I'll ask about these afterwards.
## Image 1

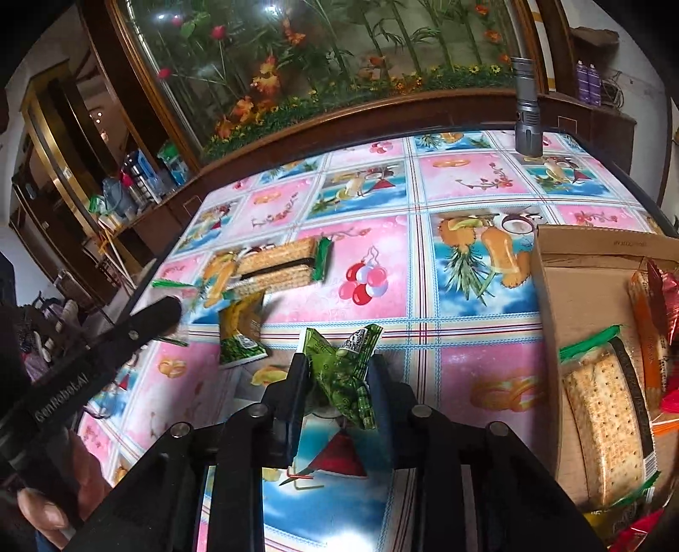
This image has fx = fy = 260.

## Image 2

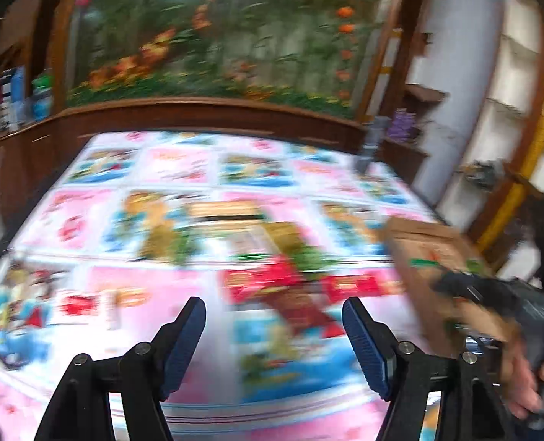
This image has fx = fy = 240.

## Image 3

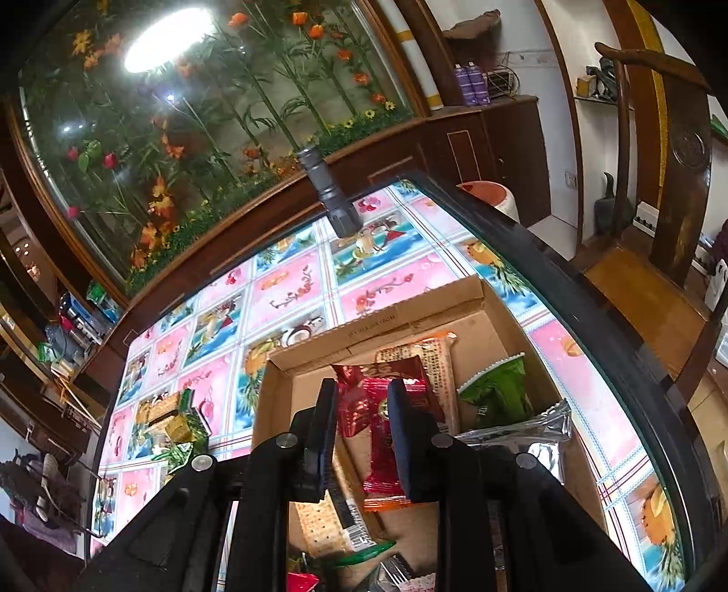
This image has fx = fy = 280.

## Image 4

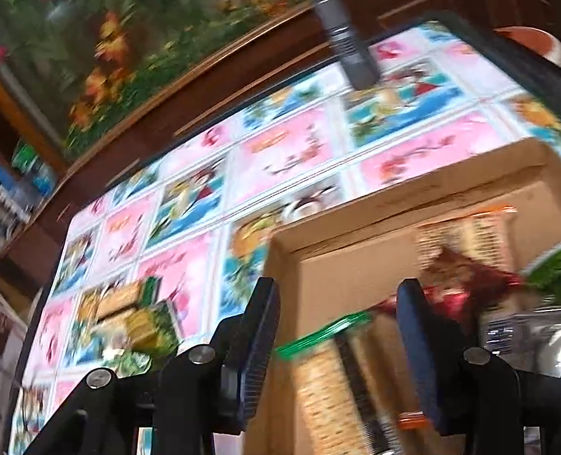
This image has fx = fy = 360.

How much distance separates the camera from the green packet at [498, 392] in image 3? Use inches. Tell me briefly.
Somewhere near 5.8 inches.
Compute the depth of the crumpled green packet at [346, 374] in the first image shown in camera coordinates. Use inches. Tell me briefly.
Its depth is about 4.4 inches.
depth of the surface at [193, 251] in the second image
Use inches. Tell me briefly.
Maybe 9.4 inches.
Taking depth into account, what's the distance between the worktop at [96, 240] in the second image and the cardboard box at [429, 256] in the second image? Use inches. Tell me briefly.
Close to 18.5 inches.
